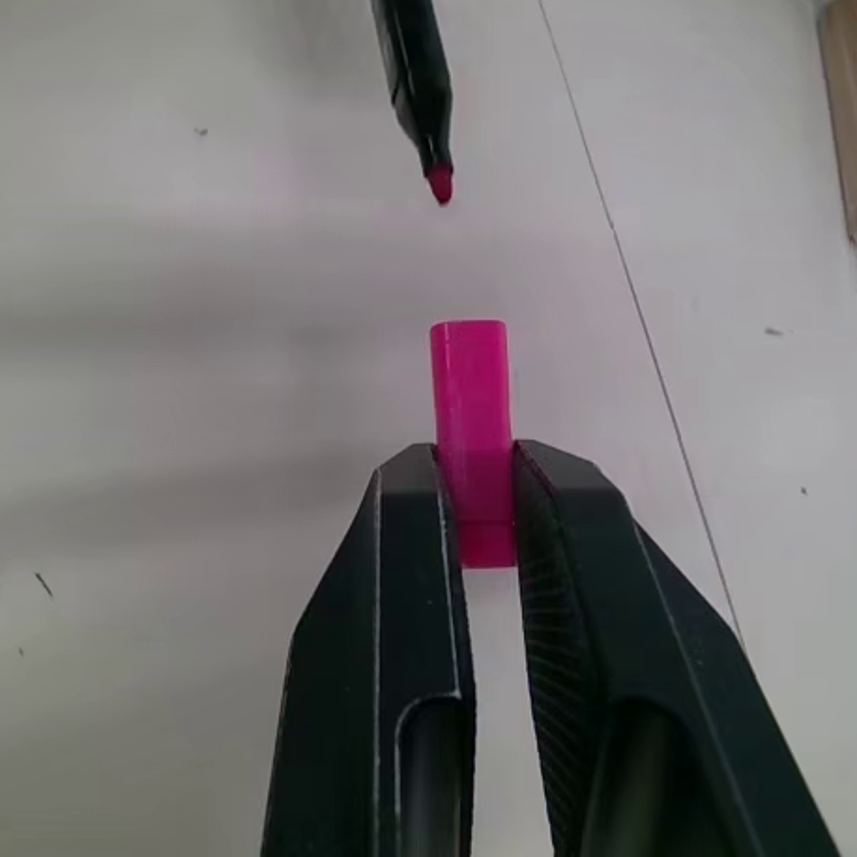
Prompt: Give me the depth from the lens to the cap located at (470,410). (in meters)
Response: Along the camera's viewing axis, the cap located at (470,410) is 0.10 meters out.

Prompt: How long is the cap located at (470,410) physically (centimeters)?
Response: The actual length of the cap located at (470,410) is close to 3 centimeters.

